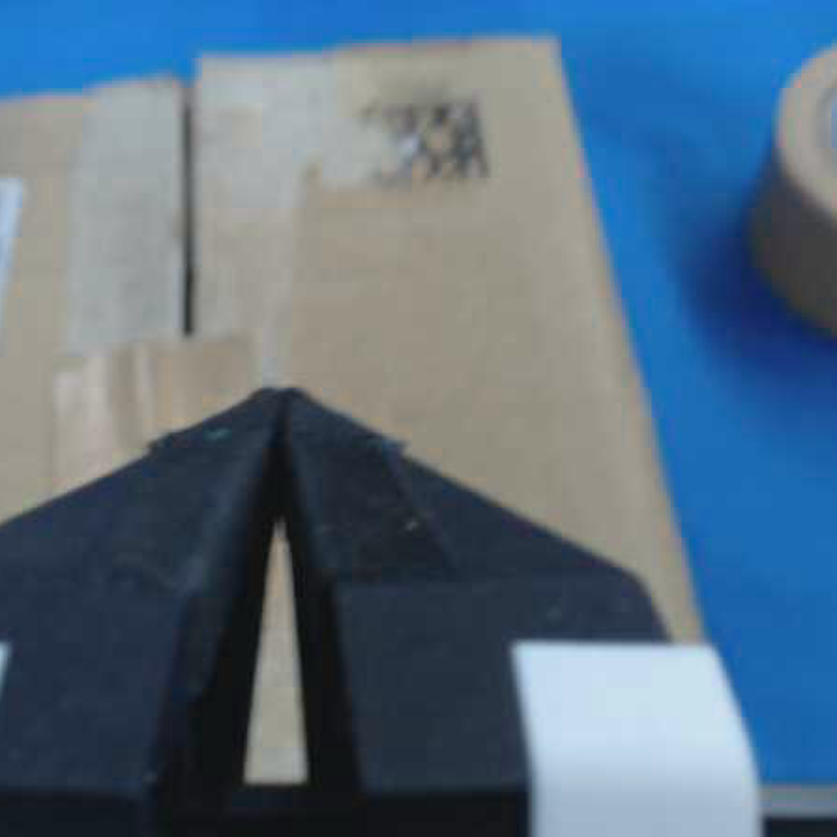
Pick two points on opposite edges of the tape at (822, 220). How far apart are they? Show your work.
Real size ≈ 9.6 cm
Edge pixels: (822, 55), (822, 326)
Size in pixels = 326 − 55 = 271 px
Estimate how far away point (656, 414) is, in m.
0.38
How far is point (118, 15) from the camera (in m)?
0.53
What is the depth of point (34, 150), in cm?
31.8
